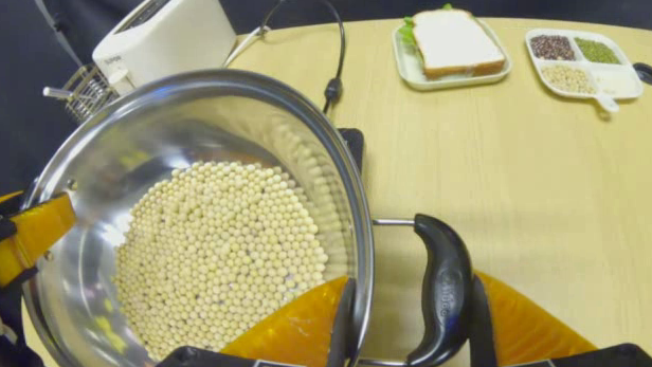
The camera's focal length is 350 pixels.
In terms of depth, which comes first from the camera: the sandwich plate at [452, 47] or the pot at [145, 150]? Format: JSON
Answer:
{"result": "pot"}
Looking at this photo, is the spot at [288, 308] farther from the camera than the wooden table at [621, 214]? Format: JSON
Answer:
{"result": false}
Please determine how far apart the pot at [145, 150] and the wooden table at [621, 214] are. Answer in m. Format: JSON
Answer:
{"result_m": 0.451}
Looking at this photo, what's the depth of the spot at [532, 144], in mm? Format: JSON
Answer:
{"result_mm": 319}
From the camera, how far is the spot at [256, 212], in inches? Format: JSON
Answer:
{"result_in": 9.7}
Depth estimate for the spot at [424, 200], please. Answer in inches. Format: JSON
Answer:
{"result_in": 12.7}
